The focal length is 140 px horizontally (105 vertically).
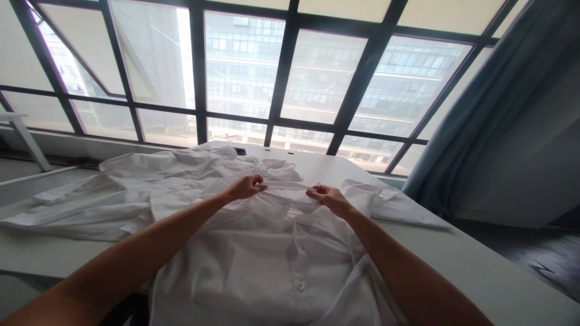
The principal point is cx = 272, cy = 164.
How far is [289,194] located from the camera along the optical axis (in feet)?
1.48

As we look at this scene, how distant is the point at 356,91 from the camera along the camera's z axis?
1.50 m

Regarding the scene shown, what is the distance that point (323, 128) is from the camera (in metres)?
1.64

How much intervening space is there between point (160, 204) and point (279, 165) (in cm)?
53.1

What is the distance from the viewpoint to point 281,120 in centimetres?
166.6

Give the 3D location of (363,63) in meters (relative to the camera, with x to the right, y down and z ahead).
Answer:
(0.906, -1.339, 1.442)

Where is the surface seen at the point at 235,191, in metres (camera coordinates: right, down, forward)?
(-0.087, 0.083, 0.336)

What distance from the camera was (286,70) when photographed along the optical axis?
1387 millimetres

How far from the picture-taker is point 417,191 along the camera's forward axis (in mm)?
1740

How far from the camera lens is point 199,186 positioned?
0.50 metres

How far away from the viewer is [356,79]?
147.5cm

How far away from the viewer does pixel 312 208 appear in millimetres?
381

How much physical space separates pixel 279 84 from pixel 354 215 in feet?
5.55

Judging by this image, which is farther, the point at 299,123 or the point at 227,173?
the point at 299,123

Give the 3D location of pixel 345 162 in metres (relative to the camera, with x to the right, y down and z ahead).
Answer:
(0.643, -0.029, 1.276)

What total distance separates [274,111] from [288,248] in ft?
5.40

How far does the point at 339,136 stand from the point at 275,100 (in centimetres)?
90.0

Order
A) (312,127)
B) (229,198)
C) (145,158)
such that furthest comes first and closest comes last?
(312,127) > (145,158) > (229,198)

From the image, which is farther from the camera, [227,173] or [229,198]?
[227,173]

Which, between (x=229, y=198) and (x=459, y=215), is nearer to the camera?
(x=229, y=198)

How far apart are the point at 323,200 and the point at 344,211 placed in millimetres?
51

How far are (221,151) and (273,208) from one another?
587mm

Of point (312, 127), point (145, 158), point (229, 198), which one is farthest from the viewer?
point (312, 127)
